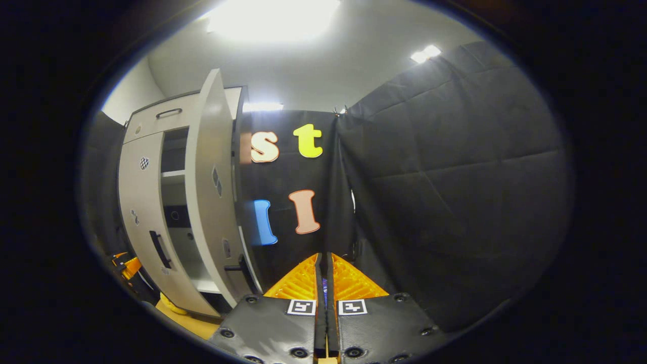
Query: Which object, the point at (408,275) or the black cloth wall at (445,192), has more distance to the camera? Return JSON.
Result: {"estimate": "point at (408,275)"}
Query: How far is the point at (301,226) from me, looking through this camera in cm? Return JSON.
Result: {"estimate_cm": 97.8}
Query: For this image, determine the depth of the point at (350,105). (in cm) Return JSON.
Result: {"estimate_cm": 122.5}
Query: I'd like the distance from the camera to the point at (349,191). (in cm) Return JSON.
Result: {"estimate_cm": 107.1}
Query: what is distance of the point at (200,162) to the camera
(in cm) Return JSON.
Result: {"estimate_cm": 16.0}
Query: How far away from the viewer does the point at (372,218) sit in cm? Return JSON.
Result: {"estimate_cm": 88.0}
Query: depth of the point at (416,216)
(in cm) Return JSON.
Result: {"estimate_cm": 58.9}
Query: For the log: distance between the black cloth wall at (445,192) and the point at (372,218) in cm? Return JSON.
Result: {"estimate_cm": 47.9}
